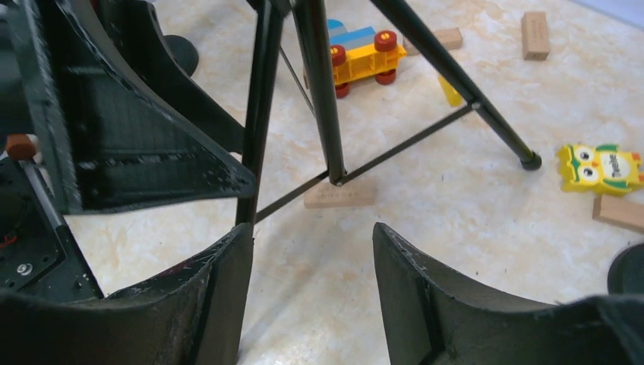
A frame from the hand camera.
TCP to the yellow owl toy along tool axis	14.2 centimetres
the yellow owl toy L-R distance from jaws	right by 28.3 centimetres
